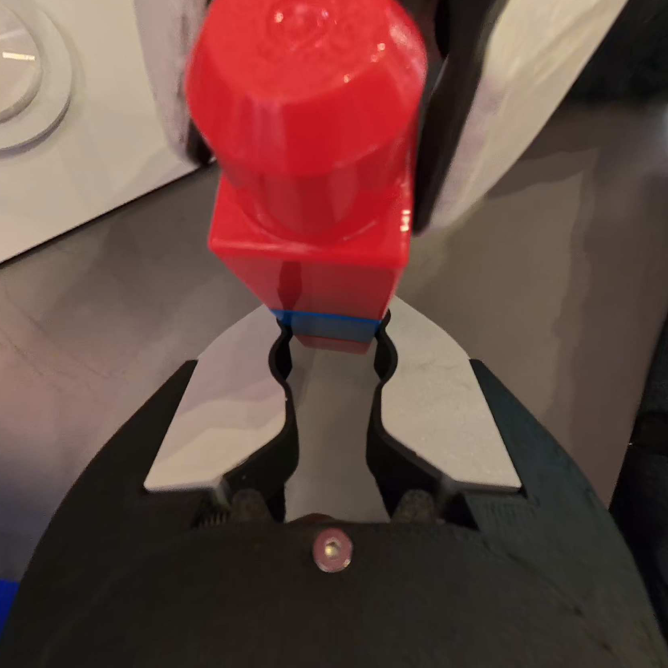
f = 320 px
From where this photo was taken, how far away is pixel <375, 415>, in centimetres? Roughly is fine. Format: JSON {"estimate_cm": 8}
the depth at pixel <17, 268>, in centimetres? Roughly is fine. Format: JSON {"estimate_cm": 16}
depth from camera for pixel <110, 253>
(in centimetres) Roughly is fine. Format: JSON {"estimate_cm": 17}
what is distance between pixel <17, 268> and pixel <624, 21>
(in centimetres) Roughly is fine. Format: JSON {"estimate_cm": 39}
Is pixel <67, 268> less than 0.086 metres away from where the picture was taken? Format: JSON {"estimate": false}
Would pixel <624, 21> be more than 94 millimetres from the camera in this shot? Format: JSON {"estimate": true}
